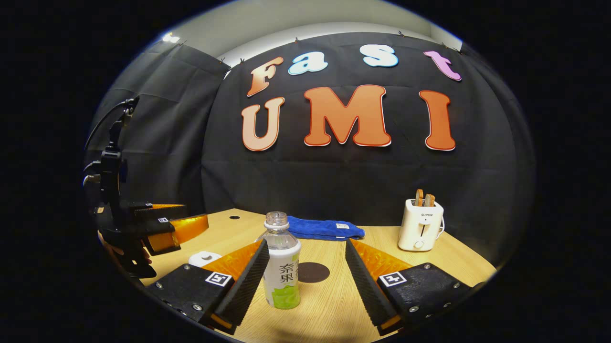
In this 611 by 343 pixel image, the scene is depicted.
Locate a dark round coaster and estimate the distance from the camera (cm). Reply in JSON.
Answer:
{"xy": [310, 272], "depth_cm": 27.3}

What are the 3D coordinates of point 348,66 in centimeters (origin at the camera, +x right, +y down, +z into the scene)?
(19.4, -56.8, 51.2)

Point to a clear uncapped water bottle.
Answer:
(281,267)

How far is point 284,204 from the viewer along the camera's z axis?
663 millimetres

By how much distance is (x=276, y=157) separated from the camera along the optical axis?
666mm

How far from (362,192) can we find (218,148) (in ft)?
2.816

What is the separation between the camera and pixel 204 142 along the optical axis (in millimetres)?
908

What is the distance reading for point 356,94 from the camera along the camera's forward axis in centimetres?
50.3

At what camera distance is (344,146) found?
543 millimetres

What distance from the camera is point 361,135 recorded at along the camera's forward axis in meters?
0.510

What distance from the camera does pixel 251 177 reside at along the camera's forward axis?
72.8 cm

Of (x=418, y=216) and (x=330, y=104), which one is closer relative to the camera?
(x=418, y=216)

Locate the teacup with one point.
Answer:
[204,258]

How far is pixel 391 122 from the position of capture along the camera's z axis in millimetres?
462

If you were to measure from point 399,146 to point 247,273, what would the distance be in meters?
0.564

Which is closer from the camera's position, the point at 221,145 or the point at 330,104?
the point at 330,104

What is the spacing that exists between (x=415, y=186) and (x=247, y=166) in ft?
2.466

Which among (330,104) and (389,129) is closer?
(389,129)

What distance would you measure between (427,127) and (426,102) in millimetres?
125

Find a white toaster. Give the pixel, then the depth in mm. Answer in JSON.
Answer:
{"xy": [421, 224], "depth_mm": 297}

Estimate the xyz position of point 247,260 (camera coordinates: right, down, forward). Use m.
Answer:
(-0.047, 0.077, 0.098)
